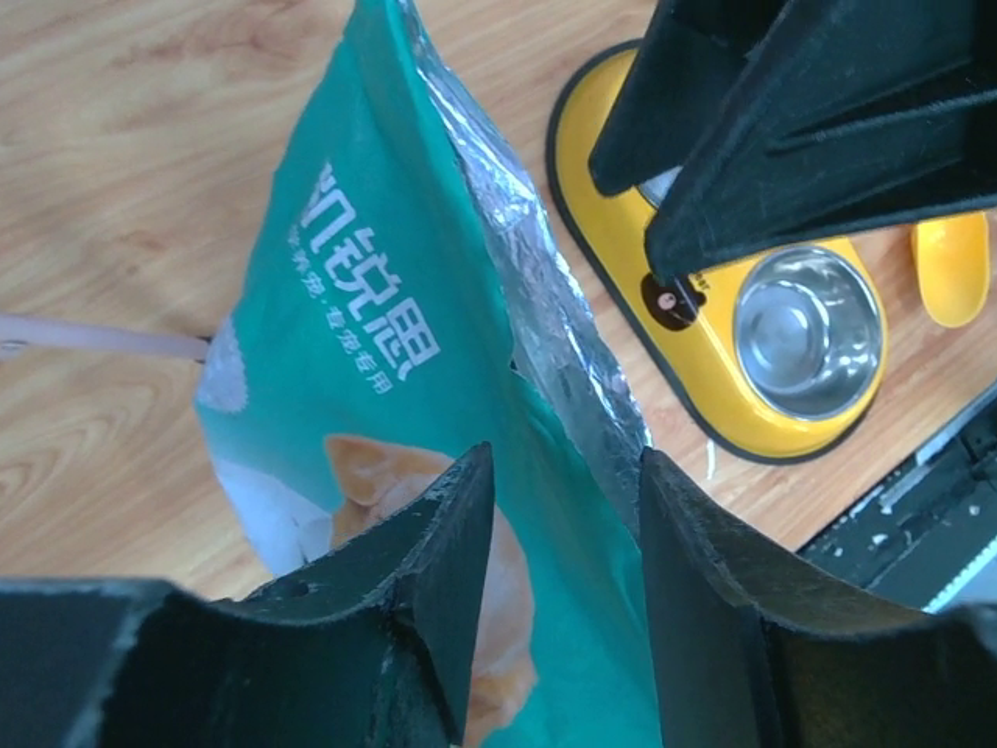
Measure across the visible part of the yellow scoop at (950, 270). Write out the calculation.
Physical span ≈ 6.0 cm
Opposite edges: (918, 274), (988, 267)
Span in the image = √((988 − 918)² + (274 − 267)²) = 70 px
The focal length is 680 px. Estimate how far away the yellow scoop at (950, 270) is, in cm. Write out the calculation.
Depth = focal length × physical span / span in the image = 680 × 6.0 / 70 = 58.3 cm
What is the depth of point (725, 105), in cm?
14.2
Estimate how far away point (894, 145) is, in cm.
14.7
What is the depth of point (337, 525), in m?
0.27
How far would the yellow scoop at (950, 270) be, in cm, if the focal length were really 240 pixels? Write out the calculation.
Depth = focal length × physical span / span in the image = 240 × 6.0 / 70 = 20.6 cm
